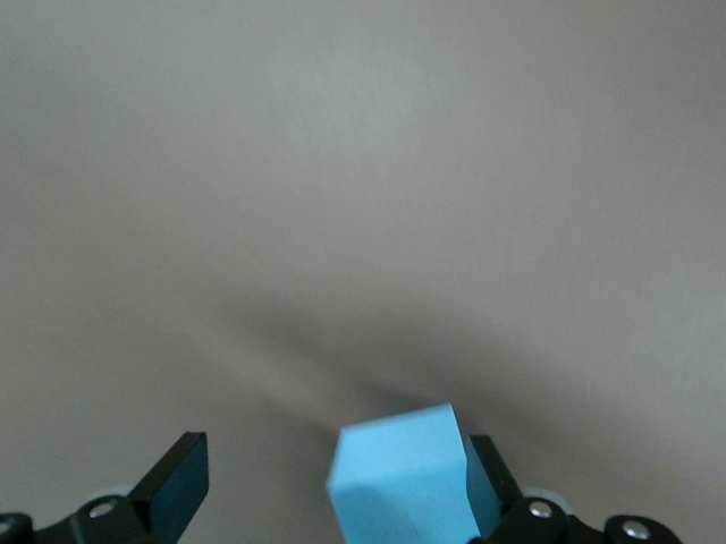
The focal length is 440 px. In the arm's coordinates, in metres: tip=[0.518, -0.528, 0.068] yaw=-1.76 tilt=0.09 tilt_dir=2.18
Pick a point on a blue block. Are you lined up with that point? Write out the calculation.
Blue block: pixel (402, 476)
Going straight down, the gripper lands at: (356, 367)
Error right in the image ≈ 0.024 m
Error up in the image ≈ -0.013 m
Image right, in the arm's axes = (cos(yaw), sin(yaw)) = (cos(-1.76), sin(-1.76)) = (-0.188, -0.982)
Image up, in the arm's axes = (-sin(yaw), cos(yaw)) = (0.982, -0.188)
Move = error right × image right + error up × image up = 0.024 × (-0.188, -0.982) + (-0.013) × (0.982, -0.188) = (-0.017, -0.021) m
Target = tip + move = (0.518, -0.528) + (-0.017, -0.021) = (0.501, -0.549) m
Length of the move = √((-0.017)² + (-0.021)²) = 0.027 m
Lined up (within 0.02 m)? 0.027 ≥ 0.02, so no
